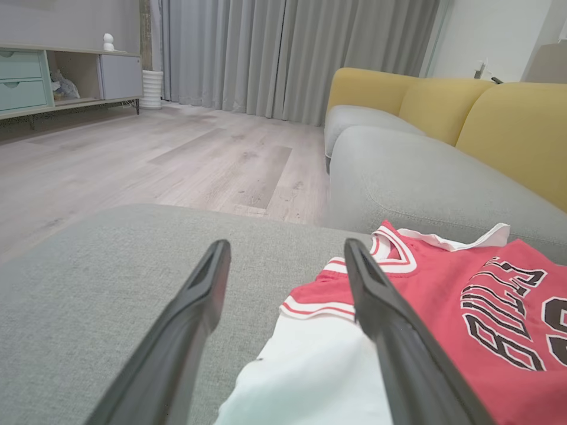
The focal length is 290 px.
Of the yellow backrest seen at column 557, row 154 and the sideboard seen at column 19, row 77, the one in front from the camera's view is the yellow backrest.
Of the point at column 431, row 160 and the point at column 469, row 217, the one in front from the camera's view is the point at column 469, row 217.
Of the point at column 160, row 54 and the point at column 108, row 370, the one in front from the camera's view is the point at column 108, row 370.
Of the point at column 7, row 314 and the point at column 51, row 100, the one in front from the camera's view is the point at column 7, row 314.
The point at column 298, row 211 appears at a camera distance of 50.5 inches.
